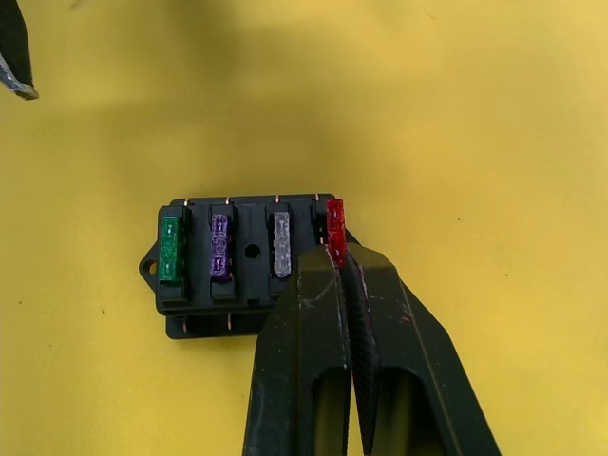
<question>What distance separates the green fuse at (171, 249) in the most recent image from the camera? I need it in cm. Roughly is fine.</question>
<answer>12</answer>
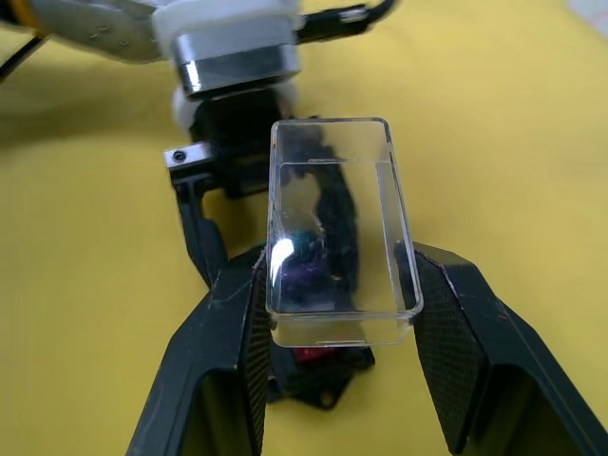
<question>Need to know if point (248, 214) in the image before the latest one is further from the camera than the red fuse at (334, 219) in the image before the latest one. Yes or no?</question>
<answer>Yes</answer>
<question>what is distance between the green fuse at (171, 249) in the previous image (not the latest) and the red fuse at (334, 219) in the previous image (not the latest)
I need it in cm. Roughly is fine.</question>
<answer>5</answer>
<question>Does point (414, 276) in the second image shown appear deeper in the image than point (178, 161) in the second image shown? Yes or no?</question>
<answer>No</answer>
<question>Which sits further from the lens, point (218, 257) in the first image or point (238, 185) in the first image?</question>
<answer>point (238, 185) in the first image</answer>
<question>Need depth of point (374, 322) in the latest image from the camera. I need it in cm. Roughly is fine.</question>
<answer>8</answer>
